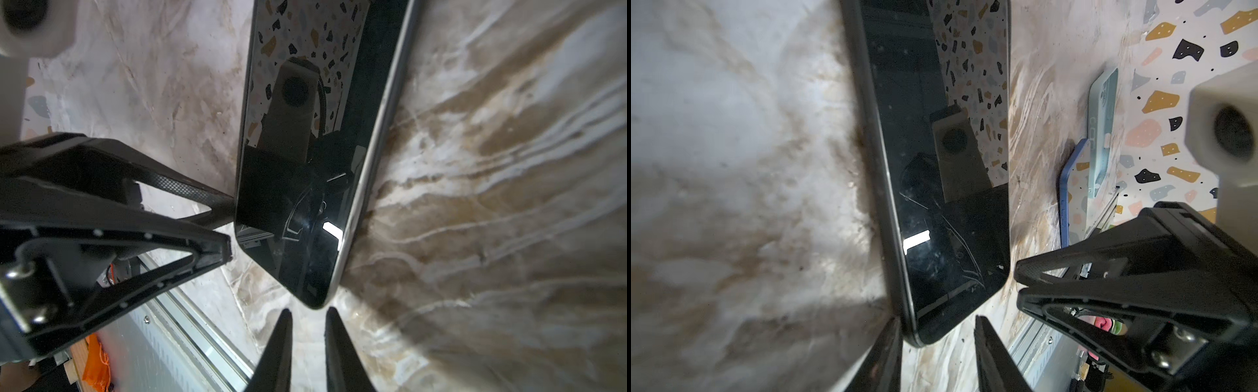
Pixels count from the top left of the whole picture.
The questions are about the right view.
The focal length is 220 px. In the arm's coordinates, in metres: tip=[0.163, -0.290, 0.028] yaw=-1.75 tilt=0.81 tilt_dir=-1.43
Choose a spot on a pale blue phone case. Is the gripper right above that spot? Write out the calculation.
Pale blue phone case: pixel (1102, 132)
Going straight down, the gripper lands at: (923, 321)
Error right in the image ≈ 0.302 m
Error up in the image ≈ 0.090 m
Image right, in the arm's axes = (cos(yaw), sin(yaw)) = (cos(-1.75), sin(-1.75)) = (-0.178, -0.984)
Image up, in the arm's axes = (-sin(yaw), cos(yaw)) = (0.984, -0.178)
Move = error right × image right + error up × image up = 0.302 × (-0.178, -0.984) + 0.090 × (0.984, -0.178) = (0.035, -0.313) m
New position = tip + move = (0.163, -0.290) + (0.035, -0.313) = (0.198, -0.603) m
Length of the move = √(0.035² + (-0.313)²) = 0.315 m
Lined up (within 0.02 m)? 0.315 ≥ 0.02, so no
